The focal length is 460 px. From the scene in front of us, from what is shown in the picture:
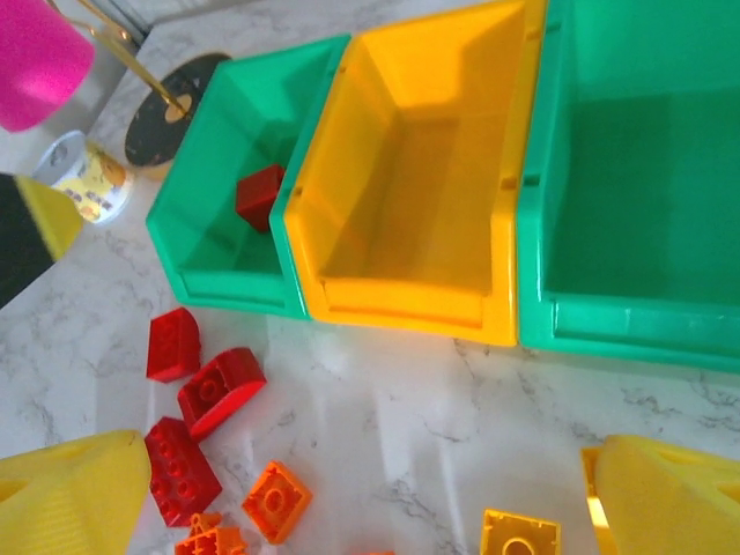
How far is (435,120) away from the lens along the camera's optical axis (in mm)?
330

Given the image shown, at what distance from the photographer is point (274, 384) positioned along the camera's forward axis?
0.302m

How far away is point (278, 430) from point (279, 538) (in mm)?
62

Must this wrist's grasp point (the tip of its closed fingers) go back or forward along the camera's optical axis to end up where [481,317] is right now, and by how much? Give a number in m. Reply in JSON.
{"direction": "forward", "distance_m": 0.128}

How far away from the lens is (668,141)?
25.2 cm

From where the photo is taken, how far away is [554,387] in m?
0.228

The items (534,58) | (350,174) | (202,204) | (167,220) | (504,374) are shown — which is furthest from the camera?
(202,204)

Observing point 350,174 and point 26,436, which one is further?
point 26,436

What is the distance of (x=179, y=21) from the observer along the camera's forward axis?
61.0 cm

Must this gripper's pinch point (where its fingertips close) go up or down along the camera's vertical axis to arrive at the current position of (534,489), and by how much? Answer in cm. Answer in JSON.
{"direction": "down", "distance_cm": 6.3}

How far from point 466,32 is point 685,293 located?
184 millimetres

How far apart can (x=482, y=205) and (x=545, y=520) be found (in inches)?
6.96

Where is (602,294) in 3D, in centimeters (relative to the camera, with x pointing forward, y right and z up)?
(23.4, 12.0, -0.7)

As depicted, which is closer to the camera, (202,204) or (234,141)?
(202,204)

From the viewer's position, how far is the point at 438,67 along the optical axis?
0.291m

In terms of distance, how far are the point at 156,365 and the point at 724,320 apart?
1.077 ft

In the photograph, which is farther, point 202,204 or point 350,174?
point 202,204

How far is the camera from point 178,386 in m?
0.338

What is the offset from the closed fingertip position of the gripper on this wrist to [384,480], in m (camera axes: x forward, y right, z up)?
(0.153, 0.007, -0.072)

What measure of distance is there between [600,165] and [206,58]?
0.424 metres

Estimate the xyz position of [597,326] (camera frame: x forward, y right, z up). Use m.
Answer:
(0.196, 0.098, -0.020)

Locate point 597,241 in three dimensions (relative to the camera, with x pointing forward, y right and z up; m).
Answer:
(0.247, 0.124, 0.022)

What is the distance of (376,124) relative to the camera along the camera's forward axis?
0.983 feet

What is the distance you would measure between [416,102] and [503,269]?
17.4 cm

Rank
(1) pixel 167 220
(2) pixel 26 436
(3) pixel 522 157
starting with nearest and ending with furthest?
1. (3) pixel 522 157
2. (1) pixel 167 220
3. (2) pixel 26 436

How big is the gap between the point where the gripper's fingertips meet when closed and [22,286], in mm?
157

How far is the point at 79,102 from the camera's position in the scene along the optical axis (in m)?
0.639
